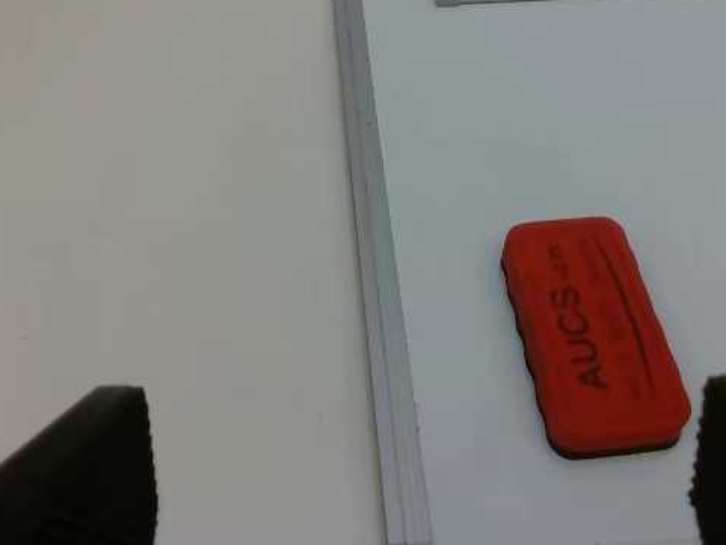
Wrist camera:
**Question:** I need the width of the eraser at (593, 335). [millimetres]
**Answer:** About 59 mm across.

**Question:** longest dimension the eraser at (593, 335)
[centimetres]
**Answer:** Around 11.3 cm, longest side.

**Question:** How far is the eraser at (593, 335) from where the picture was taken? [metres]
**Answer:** It's 0.398 m away.

